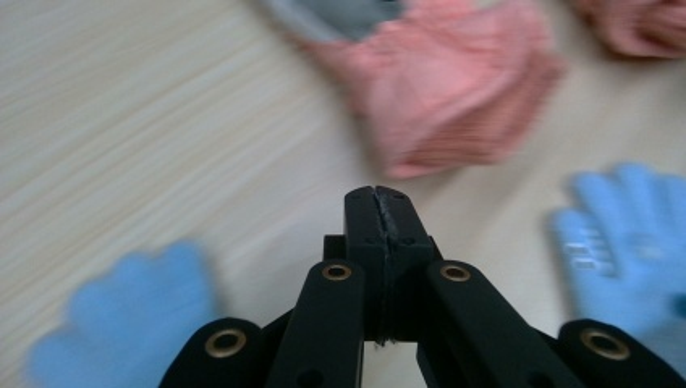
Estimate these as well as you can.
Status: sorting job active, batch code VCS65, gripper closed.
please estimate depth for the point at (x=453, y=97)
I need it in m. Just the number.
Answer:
0.139
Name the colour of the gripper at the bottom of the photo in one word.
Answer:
Black
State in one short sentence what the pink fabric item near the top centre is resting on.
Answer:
The pink fabric item is resting on a pale surface with a wood-like grain.
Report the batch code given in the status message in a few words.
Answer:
VCS65
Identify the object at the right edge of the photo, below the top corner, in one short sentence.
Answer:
It is a blue glove.
